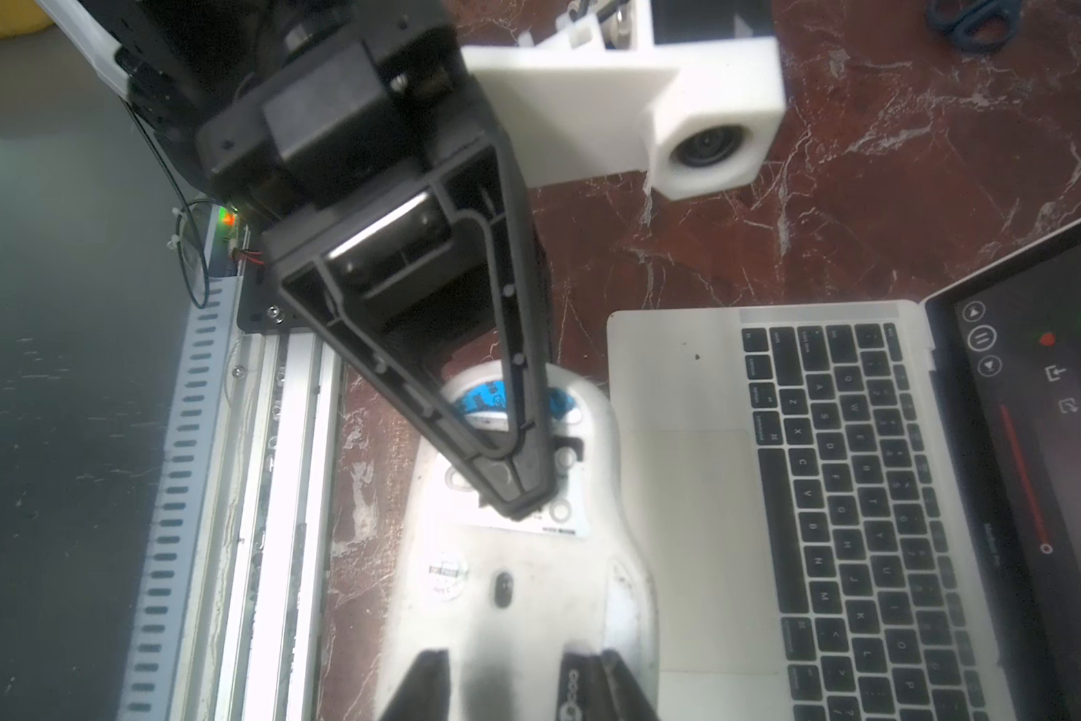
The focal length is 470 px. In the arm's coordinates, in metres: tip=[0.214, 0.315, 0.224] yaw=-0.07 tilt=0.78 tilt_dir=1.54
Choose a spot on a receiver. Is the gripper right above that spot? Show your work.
Receiver: pixel (570, 706)
Where the gripper would land: (518, 664)
Gap right in the picture ≈ 0.011 m
Gap up in the picture ≈ -0.006 m
Picture right, in the arm's axes = (cos(yaw), sin(yaw)) = (cos(-0.07), sin(-0.07)) = (0.998, -0.070)
Picture up, in the arm's axes = (-sin(yaw), cos(yaw)) = (0.070, 0.998)
Move = gap right * picture right + gap up * picture up = 0.011 * (0.998, -0.070) + (-0.006) * (0.070, 0.998) = (0.011, -0.007) m
Goal = tip + move = (0.214, 0.315) + (0.011, -0.007) = (0.225, 0.308) m
Distance to move = sqrt(0.011^2 + (-0.007)^2) = 0.013 m
Lined up (within 0.02 m)? 0.013 < 0.02, so yes
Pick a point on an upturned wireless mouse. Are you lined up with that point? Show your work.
Upturned wireless mouse: pixel (507, 616)
Where the gripper would land: (518, 664)
Gap right in the picture ≈ -0.003 m
Gap up in the picture ≈ 0.010 m
Picture right, in the arm's axes = (cos(yaw), sin(yaw)) = (cos(-0.07), sin(-0.07)) = (0.998, -0.070)
Picture up, in the arm's axes = (-sin(yaw), cos(yaw)) = (0.070, 0.998)
Move = gap right * picture right + gap up * picture up = -0.003 * (0.998, -0.070) + 0.010 * (0.070, 0.998) = (-0.002, 0.010) m
Goal = tip + move = (0.214, 0.315) + (-0.002, 0.010) = (0.212, 0.325) m
Distance to move = sqrt((-0.002)^2 + 0.010^2) = 0.010 m
Lined up (within 0.02 m)? 0.010 < 0.02, so yes
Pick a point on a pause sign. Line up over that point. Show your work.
Pause sign: pixel (983, 337)
Where the gripper would land: (518, 664)
Gap right in the picture ≈ 0.277 m
Gap up in the picture ≈ 0.146 m
Picture right, in the arm's axes = (cos(yaw), sin(yaw)) = (cos(-0.07), sin(-0.07)) = (0.998, -0.070)
Picture up, in the arm's axes = (-sin(yaw), cos(yaw)) = (0.070, 0.998)
Move = gap right * picture right + gap up * picture up = 0.277 * (0.998, -0.070) + 0.146 * (0.070, 0.998) = (0.287, 0.126) m
Goal = tip + move = (0.214, 0.315) + (0.287, 0.126) = (0.501, 0.441) m
Distance to move = sqrt(0.287^2 + 0.126^2) = 0.313 m
Lined up already (within 0.02 m)? 0.313 >= 0.02, so no
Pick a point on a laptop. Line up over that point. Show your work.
Laptop: pixel (687, 372)
Where the gripper would land: (518, 664)
Gap right in the picture ≈ 0.110 m
Gap up in the picture ≈ 0.141 m
Picture right, in the arm's axes = (cos(yaw), sin(yaw)) = (cos(-0.07), sin(-0.07)) = (0.998, -0.070)
Picture up, in the arm's axes = (-sin(yaw), cos(yaw)) = (0.070, 0.998)
Move = gap right * picture right + gap up * picture up = 0.110 * (0.998, -0.070) + 0.141 * (0.070, 0.998) = (0.120, 0.133) m
Goal = tip + move = (0.214, 0.315) + (0.120, 0.133) = (0.334, 0.448) m
Distance to move = sqrt(0.120^2 + 0.133^2) = 0.179 m
Lined up already (within 0.02 m)? 0.179 >= 0.02, so no
